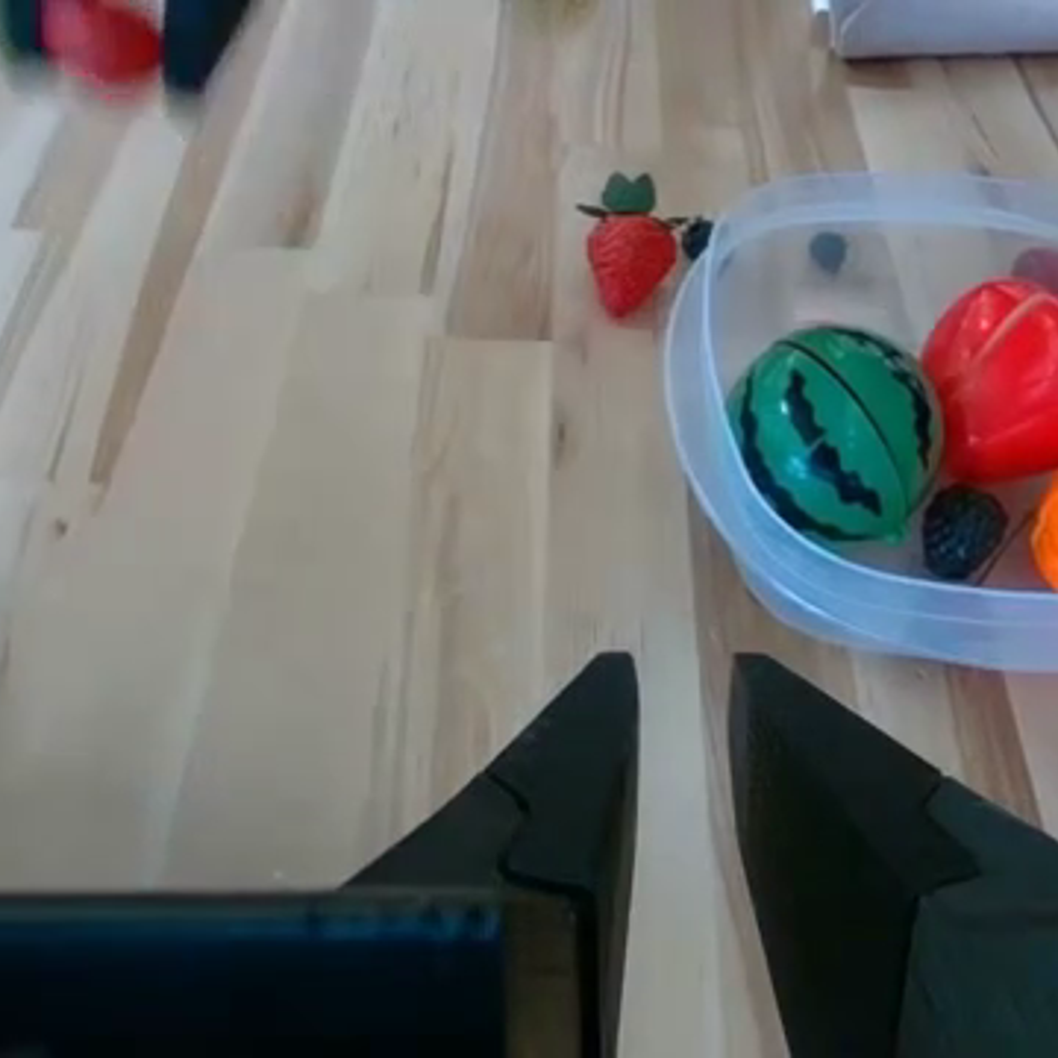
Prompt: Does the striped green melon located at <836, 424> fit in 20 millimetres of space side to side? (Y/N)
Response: N

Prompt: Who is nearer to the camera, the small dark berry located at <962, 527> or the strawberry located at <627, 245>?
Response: small dark berry

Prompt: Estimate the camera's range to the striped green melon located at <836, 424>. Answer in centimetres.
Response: 23.8

